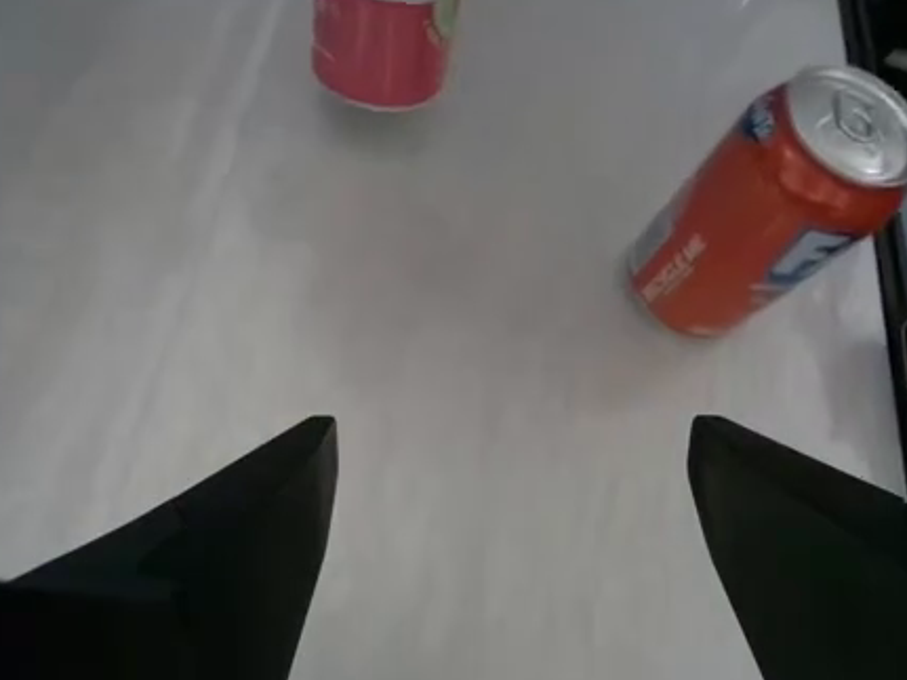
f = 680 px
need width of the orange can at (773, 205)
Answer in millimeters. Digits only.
62
